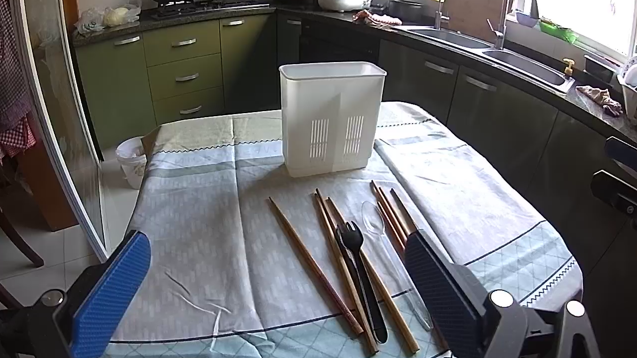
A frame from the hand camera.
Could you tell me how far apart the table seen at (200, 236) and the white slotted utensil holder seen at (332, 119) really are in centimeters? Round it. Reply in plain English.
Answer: The estimated distance from the white slotted utensil holder seen at (332, 119) to the table seen at (200, 236) is 23 centimetres.
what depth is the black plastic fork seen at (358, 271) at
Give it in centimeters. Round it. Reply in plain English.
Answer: In this image, the depth of the black plastic fork seen at (358, 271) is roughly 31 centimetres.
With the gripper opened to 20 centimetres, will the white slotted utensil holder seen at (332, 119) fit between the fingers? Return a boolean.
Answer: true
